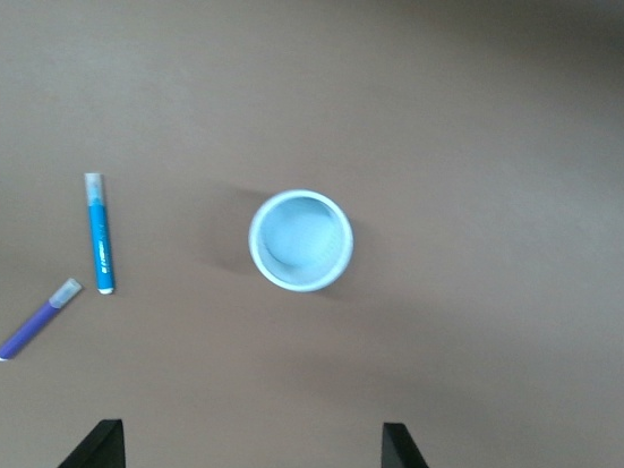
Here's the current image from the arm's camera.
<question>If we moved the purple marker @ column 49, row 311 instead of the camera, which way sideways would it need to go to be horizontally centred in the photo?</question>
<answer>right</answer>
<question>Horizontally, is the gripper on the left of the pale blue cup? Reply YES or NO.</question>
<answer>YES</answer>
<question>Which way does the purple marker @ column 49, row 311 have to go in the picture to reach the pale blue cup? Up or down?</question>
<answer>up</answer>
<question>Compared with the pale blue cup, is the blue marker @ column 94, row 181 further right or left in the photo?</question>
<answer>left</answer>
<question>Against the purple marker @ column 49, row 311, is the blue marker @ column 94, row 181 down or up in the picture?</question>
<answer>up</answer>
